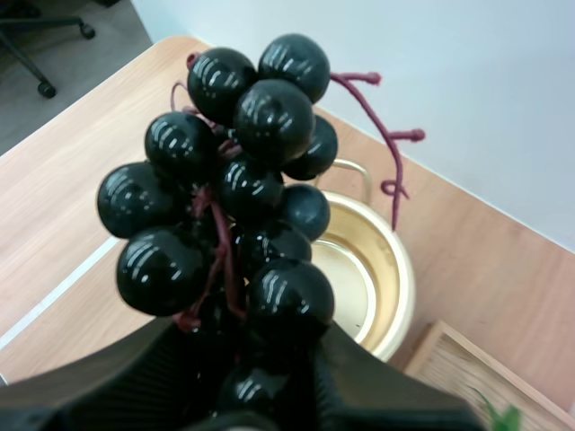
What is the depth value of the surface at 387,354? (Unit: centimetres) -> 25.2 cm
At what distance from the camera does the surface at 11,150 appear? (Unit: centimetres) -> 46.4 cm
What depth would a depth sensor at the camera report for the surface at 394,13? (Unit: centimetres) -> 29.0 cm
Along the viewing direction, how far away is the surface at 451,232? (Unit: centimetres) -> 36.7 cm
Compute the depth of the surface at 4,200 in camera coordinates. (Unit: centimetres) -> 42.9 cm
